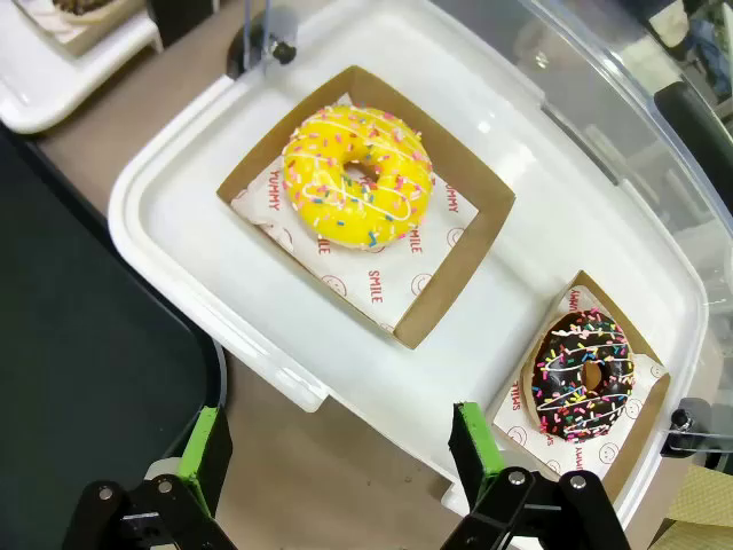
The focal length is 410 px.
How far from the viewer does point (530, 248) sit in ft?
0.970

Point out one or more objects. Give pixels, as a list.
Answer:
- yellow-iced donut (357, 174)

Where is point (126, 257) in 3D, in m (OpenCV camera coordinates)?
(-0.136, -0.015, 0.206)

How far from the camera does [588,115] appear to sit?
0.967ft

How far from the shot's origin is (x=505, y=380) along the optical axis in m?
0.266

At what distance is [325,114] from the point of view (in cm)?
23.4

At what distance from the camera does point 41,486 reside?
0.188m

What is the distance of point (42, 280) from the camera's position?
0.212 m

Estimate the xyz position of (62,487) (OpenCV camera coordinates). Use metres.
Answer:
(-0.198, 0.133, 0.192)

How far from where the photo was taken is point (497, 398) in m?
0.257

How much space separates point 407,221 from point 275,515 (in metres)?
0.197

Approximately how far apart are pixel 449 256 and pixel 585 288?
105 mm

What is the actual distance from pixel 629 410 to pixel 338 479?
238 millimetres

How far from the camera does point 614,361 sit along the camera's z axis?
0.250 metres

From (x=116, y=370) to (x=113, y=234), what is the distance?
0.270 feet

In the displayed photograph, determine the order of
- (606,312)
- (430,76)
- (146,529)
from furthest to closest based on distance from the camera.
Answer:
(430,76) → (606,312) → (146,529)

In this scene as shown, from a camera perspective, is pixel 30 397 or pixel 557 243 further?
pixel 557 243

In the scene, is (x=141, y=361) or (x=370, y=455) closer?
(x=141, y=361)
